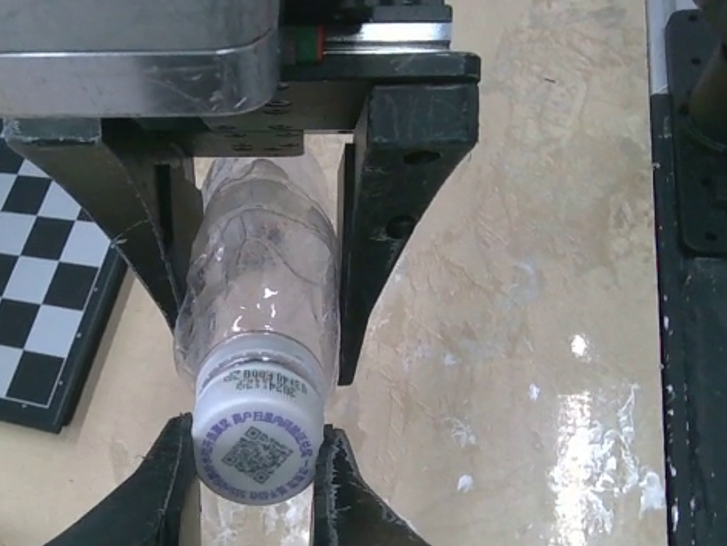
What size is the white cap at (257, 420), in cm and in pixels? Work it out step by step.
Physical size ≈ 3.2 cm
Edges: (257, 361), (257, 503)
Size in pixels = 503 - 361 = 142 px
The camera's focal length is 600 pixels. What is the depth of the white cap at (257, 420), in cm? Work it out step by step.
Distance from the camera = focal length * physical size / size in pixels = 600 * 3.2 / 142 = 13.5 cm
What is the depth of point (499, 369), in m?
0.372
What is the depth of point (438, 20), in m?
0.118
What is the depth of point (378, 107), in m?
0.118
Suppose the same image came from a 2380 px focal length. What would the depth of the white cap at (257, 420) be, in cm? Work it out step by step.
Distance from the camera = focal length * physical size / size in pixels = 2380 * 3.2 / 142 = 53.6 cm
